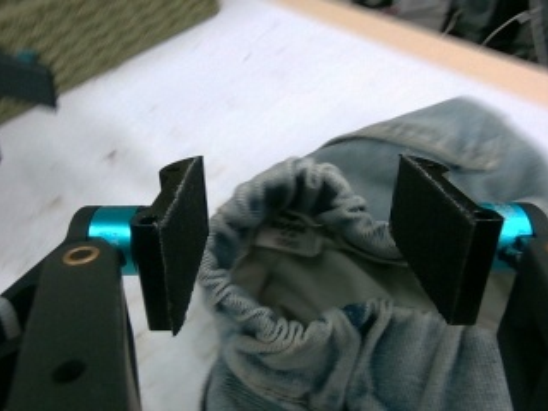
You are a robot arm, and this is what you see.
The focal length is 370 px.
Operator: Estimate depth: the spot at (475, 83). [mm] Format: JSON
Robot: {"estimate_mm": 292}
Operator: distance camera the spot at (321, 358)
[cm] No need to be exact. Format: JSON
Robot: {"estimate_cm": 14}
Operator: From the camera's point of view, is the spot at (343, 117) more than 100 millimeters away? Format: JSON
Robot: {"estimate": true}
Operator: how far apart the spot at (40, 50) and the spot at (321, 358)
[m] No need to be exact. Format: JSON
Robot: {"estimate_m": 0.33}
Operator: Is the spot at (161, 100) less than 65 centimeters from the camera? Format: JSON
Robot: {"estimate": true}
